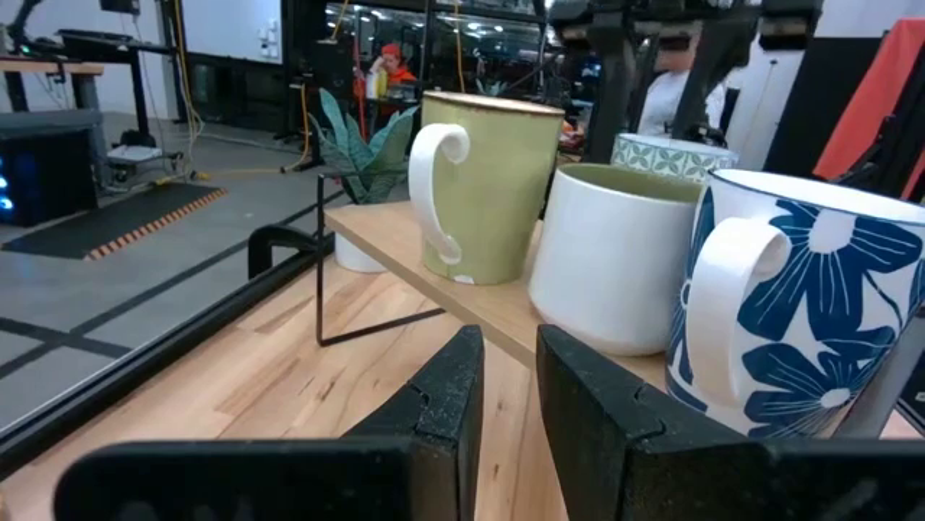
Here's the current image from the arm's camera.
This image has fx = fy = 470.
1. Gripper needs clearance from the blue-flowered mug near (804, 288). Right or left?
Left
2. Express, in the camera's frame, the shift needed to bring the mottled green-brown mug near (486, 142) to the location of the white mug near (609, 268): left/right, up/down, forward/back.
Right 60 millimetres / down 76 millimetres / back 47 millimetres
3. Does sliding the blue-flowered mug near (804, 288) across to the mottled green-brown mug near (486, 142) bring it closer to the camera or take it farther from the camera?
Farther
